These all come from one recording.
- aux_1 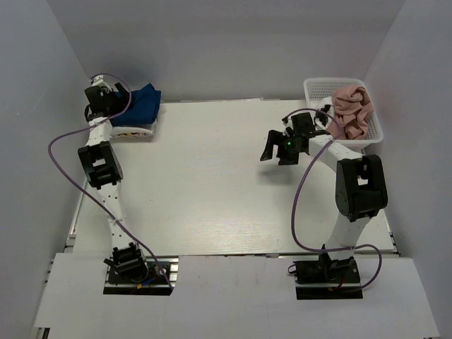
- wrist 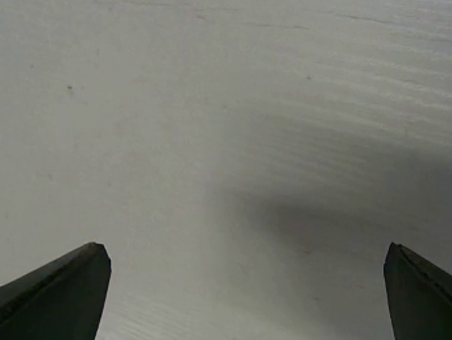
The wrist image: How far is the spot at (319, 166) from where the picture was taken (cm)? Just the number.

18.4

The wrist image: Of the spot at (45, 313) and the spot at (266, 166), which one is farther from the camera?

spot at (266, 166)

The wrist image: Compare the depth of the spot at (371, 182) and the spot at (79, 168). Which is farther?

spot at (79, 168)

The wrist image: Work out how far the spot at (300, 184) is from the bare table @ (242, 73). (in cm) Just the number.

4.5

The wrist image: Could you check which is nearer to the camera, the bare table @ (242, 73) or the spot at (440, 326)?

spot at (440, 326)

